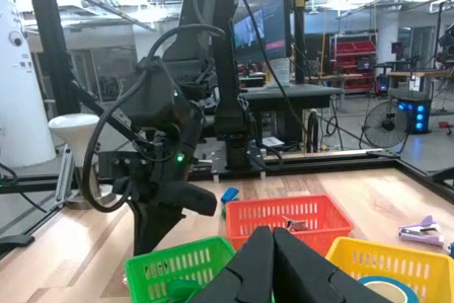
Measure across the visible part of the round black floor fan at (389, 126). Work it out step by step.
Physical size ≈ 47.3 cm
Edge pixels: (364, 122), (408, 129)
Apparent size = √((408 − 364)² + (129 − 122)²) = 45 px
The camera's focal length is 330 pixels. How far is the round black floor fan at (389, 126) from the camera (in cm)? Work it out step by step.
Depth = focal length × physical size / apparent size = 330 × 47.3 / 45 = 346.9 cm
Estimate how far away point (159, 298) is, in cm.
35.8
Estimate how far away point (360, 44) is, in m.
4.027
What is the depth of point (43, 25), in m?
0.630
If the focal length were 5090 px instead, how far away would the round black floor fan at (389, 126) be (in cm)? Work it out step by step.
Depth = focal length × physical size / apparent size = 5090 × 47.3 / 45 = 5350.2 cm
